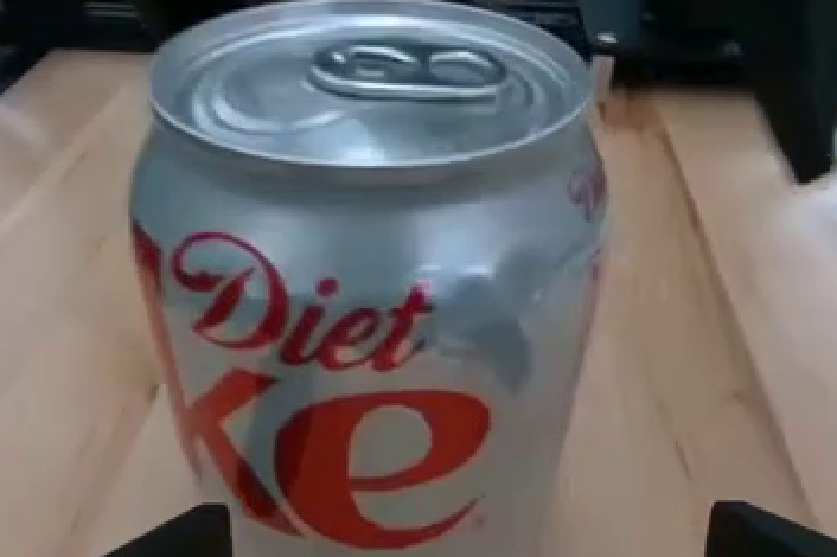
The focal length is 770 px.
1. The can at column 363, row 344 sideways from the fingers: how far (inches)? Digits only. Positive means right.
-0.6
